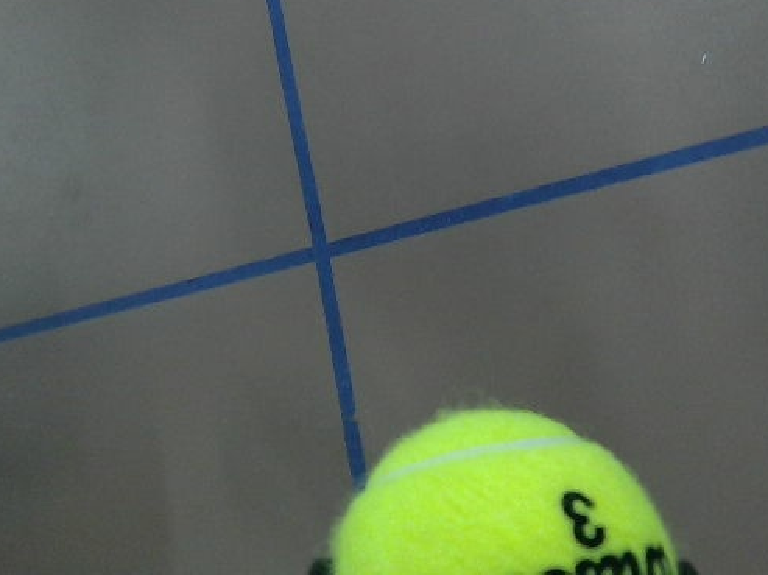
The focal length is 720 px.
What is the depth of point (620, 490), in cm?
12.7
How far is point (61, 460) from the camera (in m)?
0.480
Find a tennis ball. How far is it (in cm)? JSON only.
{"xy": [489, 490], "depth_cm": 12.2}
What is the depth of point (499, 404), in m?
0.405
